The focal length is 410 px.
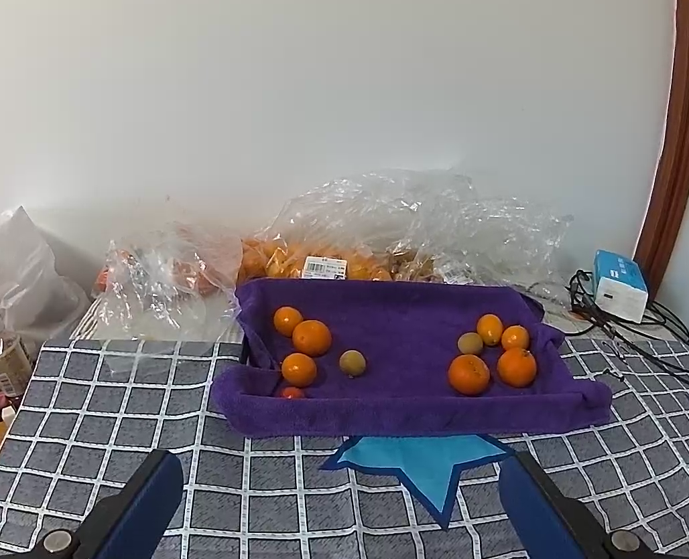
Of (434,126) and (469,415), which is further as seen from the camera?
(434,126)

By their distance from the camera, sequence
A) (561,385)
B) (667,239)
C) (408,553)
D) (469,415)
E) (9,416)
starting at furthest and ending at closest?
(667,239) → (9,416) → (561,385) → (469,415) → (408,553)

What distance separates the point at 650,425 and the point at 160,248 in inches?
23.80

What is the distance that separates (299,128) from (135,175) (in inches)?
10.38

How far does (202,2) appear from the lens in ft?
1.53

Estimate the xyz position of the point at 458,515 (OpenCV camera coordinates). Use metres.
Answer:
(0.087, 0.175, 0.264)

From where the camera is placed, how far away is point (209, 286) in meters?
0.46

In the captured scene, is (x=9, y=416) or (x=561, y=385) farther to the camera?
(x=9, y=416)

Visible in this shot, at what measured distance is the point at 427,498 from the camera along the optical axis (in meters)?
0.28

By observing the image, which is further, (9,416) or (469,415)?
(9,416)

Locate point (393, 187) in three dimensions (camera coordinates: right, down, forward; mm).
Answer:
(67, -127, 556)

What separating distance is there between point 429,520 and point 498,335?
241 millimetres

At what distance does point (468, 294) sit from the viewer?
50.8cm

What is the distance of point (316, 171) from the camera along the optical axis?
60.0 cm

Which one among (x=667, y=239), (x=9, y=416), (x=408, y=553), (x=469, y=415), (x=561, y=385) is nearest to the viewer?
(x=408, y=553)

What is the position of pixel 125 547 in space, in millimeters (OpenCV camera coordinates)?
(-47, 55, 64)

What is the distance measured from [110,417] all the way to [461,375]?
0.34 meters

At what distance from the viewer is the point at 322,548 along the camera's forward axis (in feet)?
0.78

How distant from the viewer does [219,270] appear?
0.47 metres

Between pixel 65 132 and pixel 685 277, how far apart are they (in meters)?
1.11

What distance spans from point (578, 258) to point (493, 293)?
0.31 metres

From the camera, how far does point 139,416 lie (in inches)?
12.94

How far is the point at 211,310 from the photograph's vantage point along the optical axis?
0.44 metres
